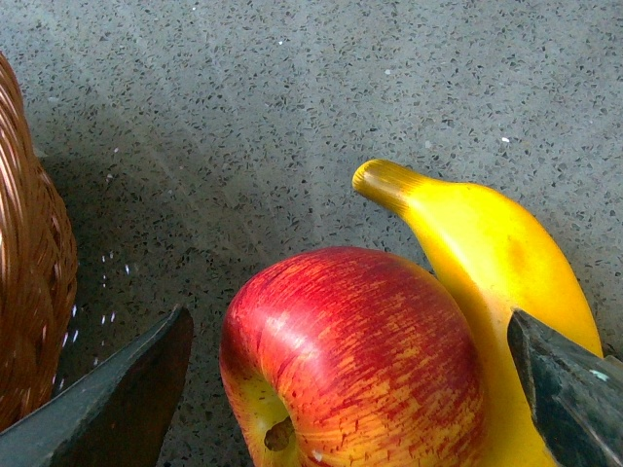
- Image-space vertical direction needed to move the red apple located at <360, 361> onto the banana located at <487, 264>: up or down?
= up
- To reach the red apple located at <360, 361>, which way would the banana located at <487, 264> need to slide across the image, right or left?
= left
- Would the gripper fingertips undershoot the banana located at <487, 264> given a forward move of 2 inches?
= no
